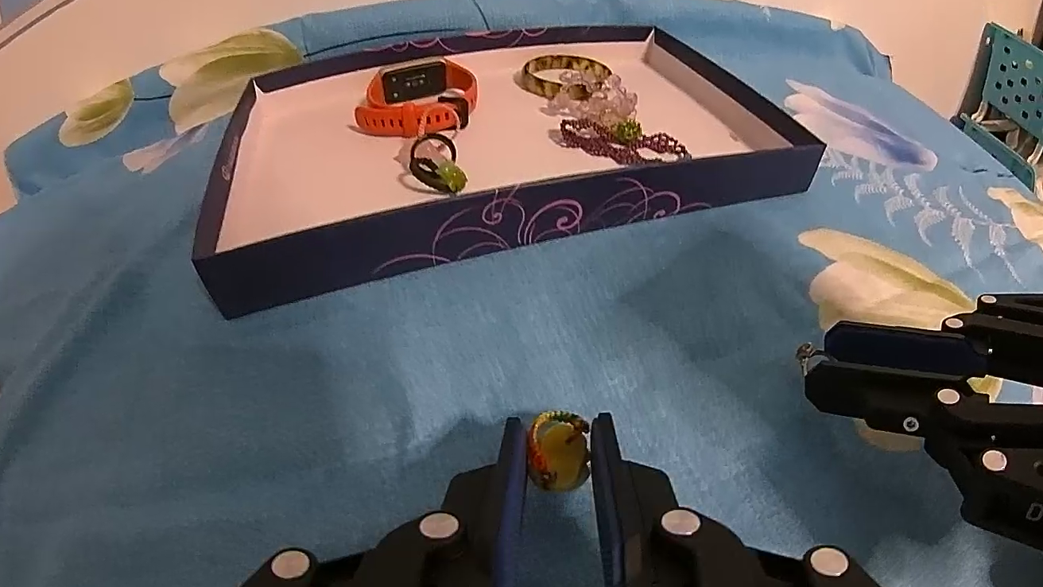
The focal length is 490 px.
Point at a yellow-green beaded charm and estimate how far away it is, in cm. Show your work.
Position in the image: (557, 452)
Opposite edges: (558, 410), (558, 492)
Size in the image = 492 - 410 = 82 px
Physical size ≈ 2.2 cm
Distance from the camera = focal length × physical size / size in the image = 490 × 2.2 / 82 = 13.1 cm
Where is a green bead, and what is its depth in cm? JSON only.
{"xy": [454, 178], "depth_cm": 20.9}
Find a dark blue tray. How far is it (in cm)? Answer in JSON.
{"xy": [520, 235], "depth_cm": 19.0}
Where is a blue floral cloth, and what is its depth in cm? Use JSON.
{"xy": [234, 412], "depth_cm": 13.4}
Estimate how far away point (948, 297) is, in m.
0.196
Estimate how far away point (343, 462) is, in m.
0.129
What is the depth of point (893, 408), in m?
0.114
